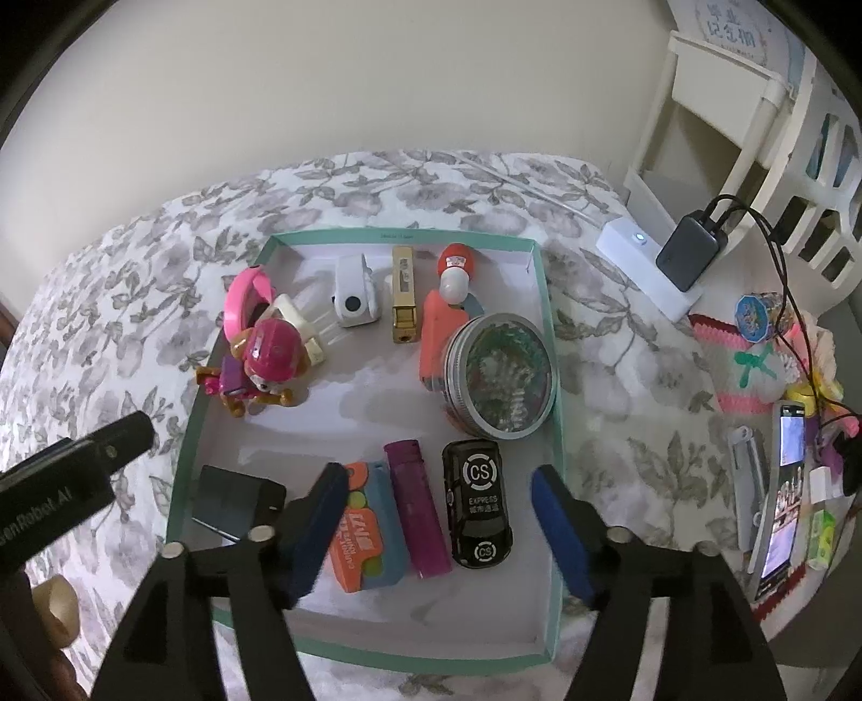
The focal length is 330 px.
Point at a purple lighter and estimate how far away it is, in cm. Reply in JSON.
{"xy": [420, 524], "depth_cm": 16.8}
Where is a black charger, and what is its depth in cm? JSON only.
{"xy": [695, 242], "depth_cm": 19.3}
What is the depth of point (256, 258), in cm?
23.6
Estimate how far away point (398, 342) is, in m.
0.229
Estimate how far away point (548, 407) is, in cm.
18.4
